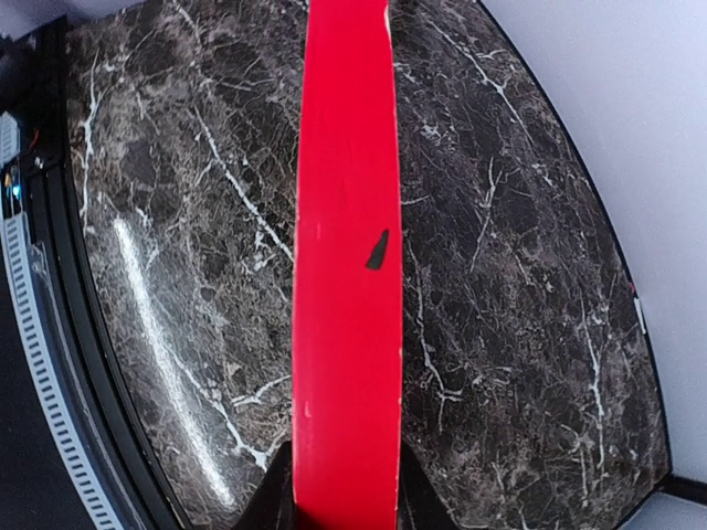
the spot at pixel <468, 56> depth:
0.51 meters
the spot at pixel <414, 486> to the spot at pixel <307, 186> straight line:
0.07 meters
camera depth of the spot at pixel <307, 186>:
0.08 meters
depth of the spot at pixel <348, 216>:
0.08 meters
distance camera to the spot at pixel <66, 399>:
0.34 meters
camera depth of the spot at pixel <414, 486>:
0.07 meters
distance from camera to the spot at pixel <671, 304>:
0.44 meters
